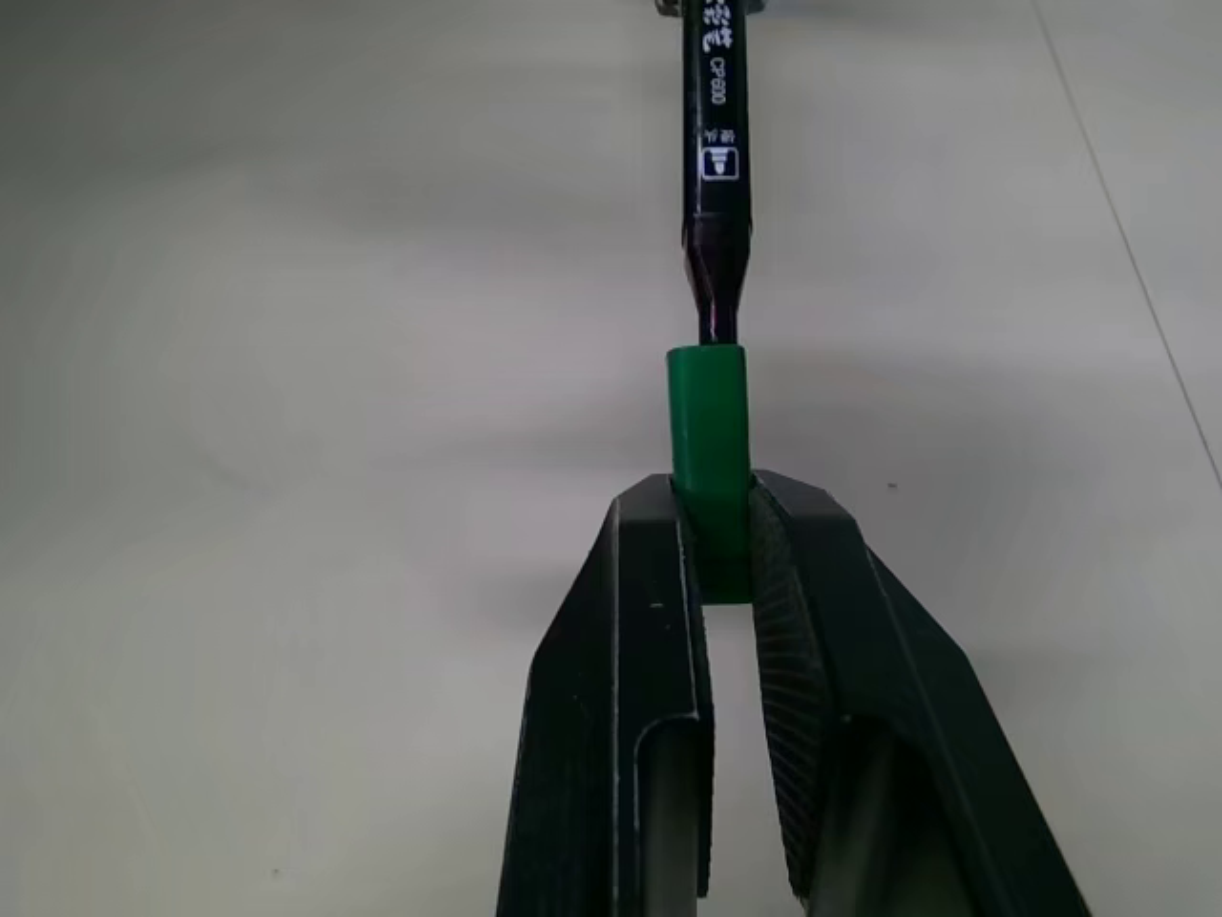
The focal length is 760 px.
Query: Estimate depth: the marker.
Result: 11 centimeters
Query: How far from the camera would you say the cap is?
Result: 9 centimeters
Query: What is the length of the cap at its widest or tallest, whichever is longer?
Result: 3 centimeters
